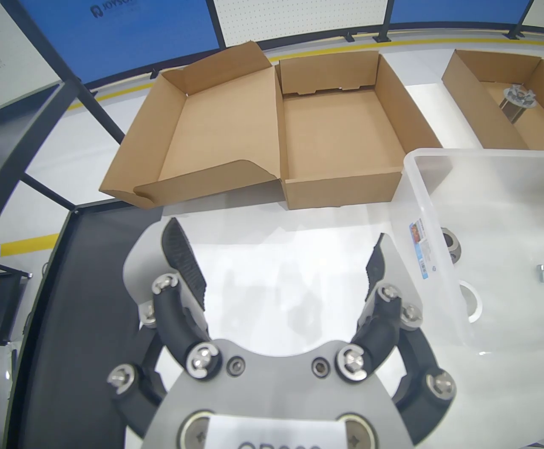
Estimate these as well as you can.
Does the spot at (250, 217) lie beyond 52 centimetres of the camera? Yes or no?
no

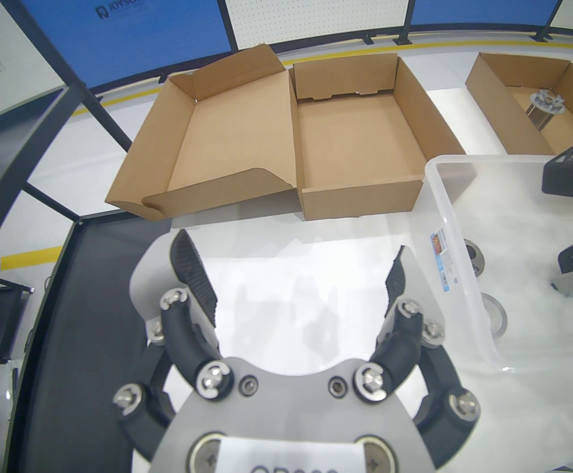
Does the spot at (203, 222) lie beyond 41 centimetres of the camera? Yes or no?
no

